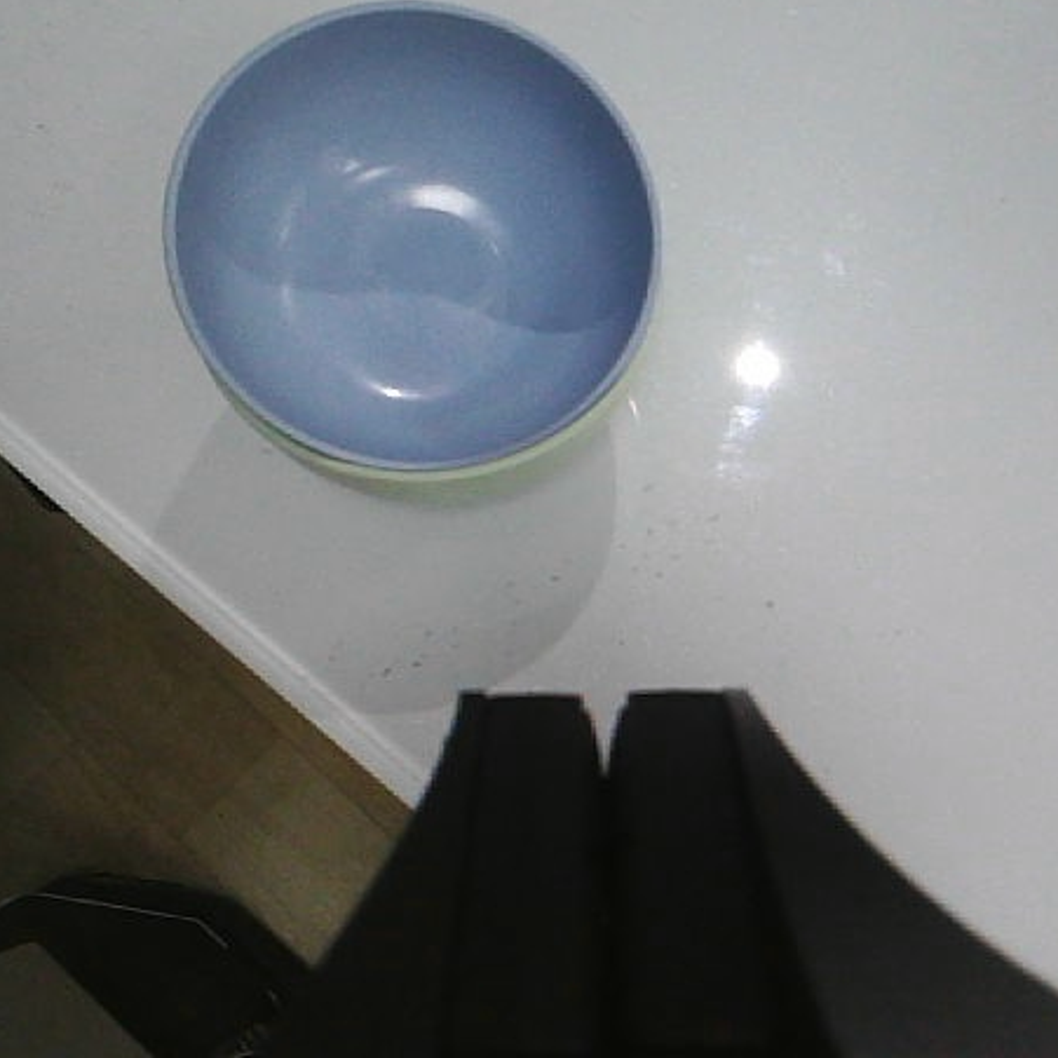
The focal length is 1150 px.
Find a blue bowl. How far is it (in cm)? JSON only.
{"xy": [411, 212], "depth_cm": 38.2}
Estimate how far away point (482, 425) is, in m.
0.353
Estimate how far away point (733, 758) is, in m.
0.101
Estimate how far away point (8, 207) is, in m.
0.413
